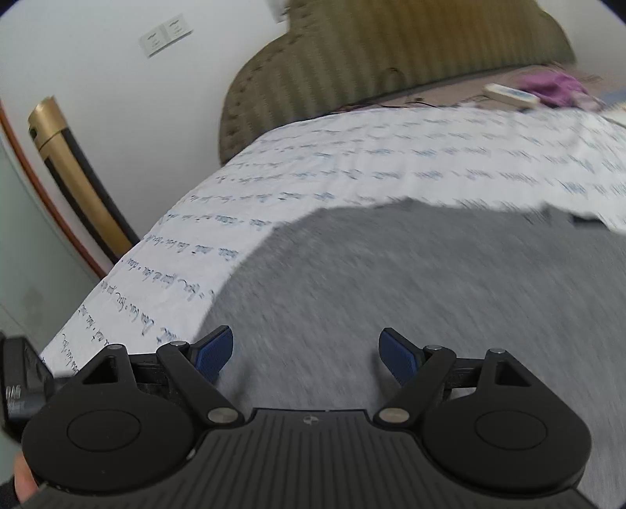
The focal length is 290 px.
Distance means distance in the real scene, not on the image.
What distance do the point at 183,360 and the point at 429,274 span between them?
0.20 m

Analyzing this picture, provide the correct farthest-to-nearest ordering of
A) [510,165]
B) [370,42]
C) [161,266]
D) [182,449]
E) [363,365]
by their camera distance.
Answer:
[370,42]
[161,266]
[510,165]
[363,365]
[182,449]

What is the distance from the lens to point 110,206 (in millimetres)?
746

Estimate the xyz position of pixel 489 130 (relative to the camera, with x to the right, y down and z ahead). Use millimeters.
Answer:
(290, -215, 370)

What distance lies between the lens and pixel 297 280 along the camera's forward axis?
0.883 ft

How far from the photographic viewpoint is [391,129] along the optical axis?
48.5cm

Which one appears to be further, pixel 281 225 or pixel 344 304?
pixel 281 225

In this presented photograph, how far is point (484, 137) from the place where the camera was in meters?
0.36

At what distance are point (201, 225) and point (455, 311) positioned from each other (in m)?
0.40

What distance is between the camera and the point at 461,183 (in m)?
0.30

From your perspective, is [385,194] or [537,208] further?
[385,194]

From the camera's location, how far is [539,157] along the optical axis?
0.28 meters

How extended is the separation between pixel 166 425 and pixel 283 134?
2.369 feet

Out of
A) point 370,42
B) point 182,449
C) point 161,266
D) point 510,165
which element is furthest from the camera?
point 370,42

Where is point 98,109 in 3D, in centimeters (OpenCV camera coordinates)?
(-71.8, -52.0, 67.9)

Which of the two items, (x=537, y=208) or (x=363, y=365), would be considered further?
(x=537, y=208)

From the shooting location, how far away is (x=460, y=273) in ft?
0.69

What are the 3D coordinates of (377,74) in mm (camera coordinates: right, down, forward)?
(231, -653, 830)

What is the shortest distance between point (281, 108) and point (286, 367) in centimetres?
86.0

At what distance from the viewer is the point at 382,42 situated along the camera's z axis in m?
0.77

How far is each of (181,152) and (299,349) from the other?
88.3 centimetres

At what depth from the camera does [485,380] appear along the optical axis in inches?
2.60

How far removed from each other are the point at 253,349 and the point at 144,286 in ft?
0.82
